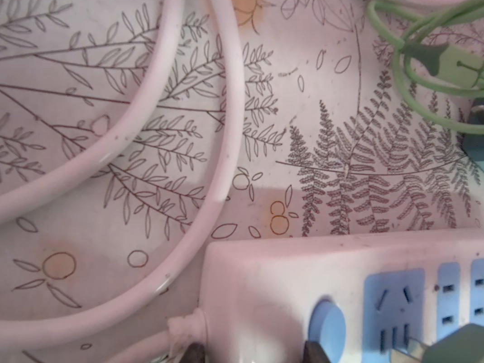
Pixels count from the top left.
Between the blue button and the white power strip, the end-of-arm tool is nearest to the blue button.
